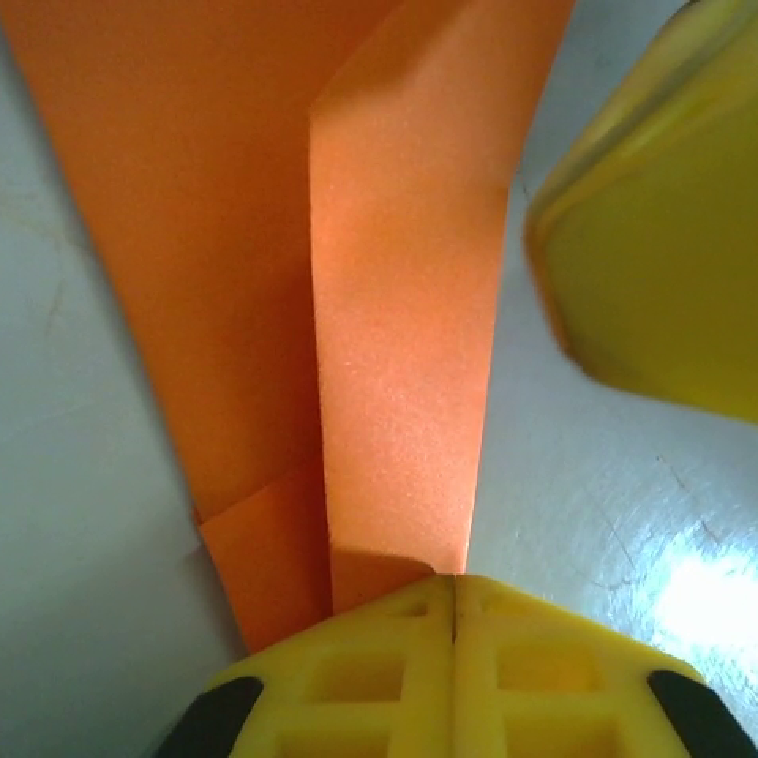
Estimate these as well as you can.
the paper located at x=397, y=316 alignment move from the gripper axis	0.8 cm to the left, 4.2 cm up
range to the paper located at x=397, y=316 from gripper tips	4.5 cm
